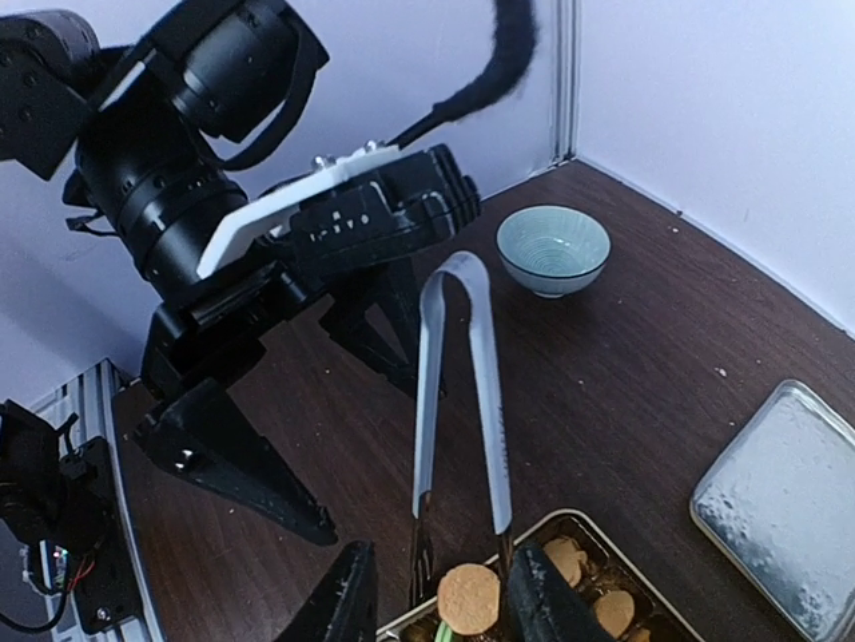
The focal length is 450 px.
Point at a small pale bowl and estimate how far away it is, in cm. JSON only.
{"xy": [553, 248], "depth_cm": 46.8}
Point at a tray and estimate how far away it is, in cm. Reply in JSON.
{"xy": [616, 571], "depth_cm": 22.8}
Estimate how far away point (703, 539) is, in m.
0.270
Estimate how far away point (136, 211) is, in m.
0.153
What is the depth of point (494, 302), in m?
0.454
